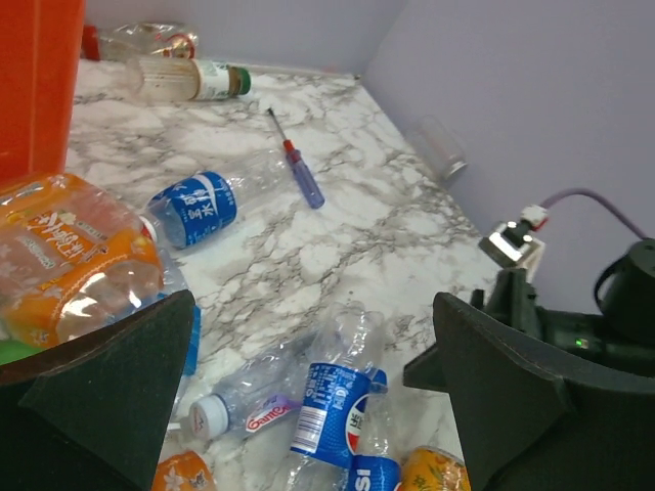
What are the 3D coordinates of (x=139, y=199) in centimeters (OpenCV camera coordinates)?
(-21.2, -5.6, 44.2)

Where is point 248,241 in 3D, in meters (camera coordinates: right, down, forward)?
(-0.099, -0.010, 0.483)

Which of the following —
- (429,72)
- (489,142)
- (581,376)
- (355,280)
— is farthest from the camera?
(429,72)

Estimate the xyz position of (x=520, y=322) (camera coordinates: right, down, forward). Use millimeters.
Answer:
(140, 54, 296)

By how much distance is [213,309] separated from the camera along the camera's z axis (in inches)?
16.21

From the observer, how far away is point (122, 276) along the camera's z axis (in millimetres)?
275

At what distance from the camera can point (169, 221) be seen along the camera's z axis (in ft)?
1.30

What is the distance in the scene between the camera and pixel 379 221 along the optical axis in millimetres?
634

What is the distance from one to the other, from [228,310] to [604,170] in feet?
2.03

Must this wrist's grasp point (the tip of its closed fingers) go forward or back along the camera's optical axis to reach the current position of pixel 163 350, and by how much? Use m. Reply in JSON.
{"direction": "back", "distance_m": 0.027}

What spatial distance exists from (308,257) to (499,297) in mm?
265

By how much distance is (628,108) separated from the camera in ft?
1.96

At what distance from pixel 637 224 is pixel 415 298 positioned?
37.8 centimetres

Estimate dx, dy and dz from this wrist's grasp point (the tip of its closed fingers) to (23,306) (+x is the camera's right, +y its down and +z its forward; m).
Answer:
(-0.186, 0.016, 0.099)

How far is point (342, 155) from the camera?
68.7cm

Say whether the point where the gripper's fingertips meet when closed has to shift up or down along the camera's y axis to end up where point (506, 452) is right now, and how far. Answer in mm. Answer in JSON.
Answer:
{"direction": "down", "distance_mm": 26}

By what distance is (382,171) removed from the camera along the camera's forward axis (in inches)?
28.38

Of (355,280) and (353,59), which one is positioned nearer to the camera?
(355,280)

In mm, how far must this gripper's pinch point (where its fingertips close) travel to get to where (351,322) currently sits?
232

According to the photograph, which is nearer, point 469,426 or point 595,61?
point 469,426

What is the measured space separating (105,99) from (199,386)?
377mm

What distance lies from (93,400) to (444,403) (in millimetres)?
475

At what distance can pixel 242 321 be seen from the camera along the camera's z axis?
1.379 ft

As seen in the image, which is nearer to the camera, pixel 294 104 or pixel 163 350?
pixel 163 350

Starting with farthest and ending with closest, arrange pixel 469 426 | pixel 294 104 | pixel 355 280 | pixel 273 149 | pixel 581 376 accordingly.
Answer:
pixel 294 104, pixel 273 149, pixel 355 280, pixel 469 426, pixel 581 376

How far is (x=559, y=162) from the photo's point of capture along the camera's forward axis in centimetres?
68.0

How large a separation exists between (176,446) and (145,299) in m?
0.13
